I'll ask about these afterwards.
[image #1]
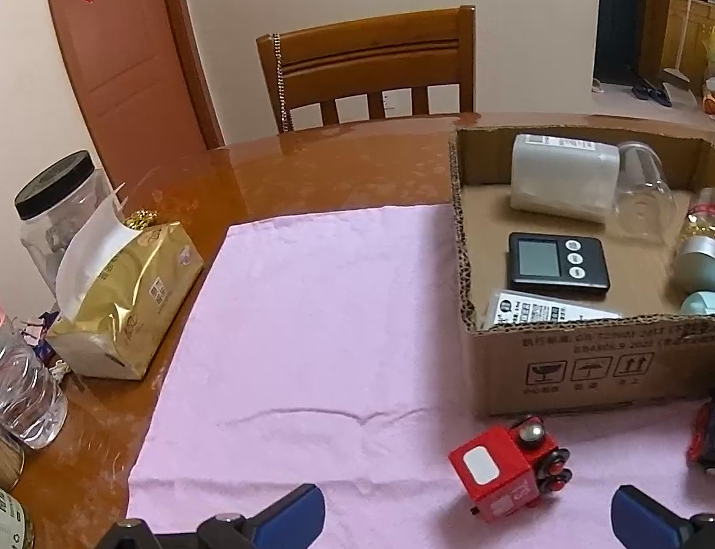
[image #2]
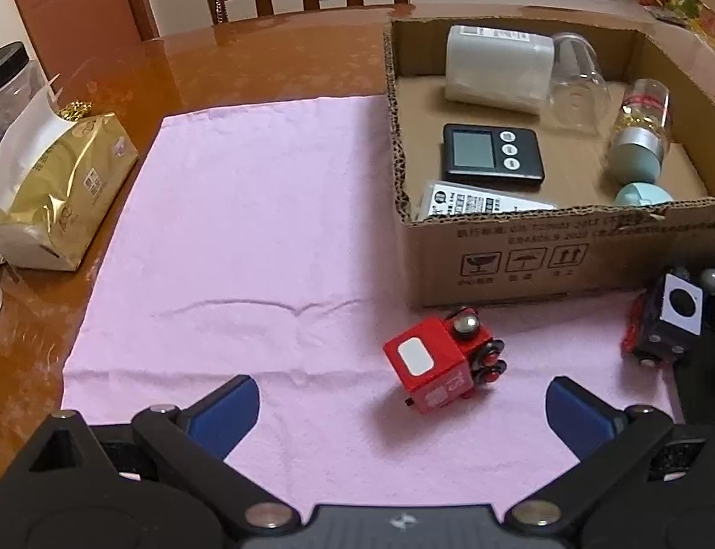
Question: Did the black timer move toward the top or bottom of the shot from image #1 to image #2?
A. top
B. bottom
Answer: A

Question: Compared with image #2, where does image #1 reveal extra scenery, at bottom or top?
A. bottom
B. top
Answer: B

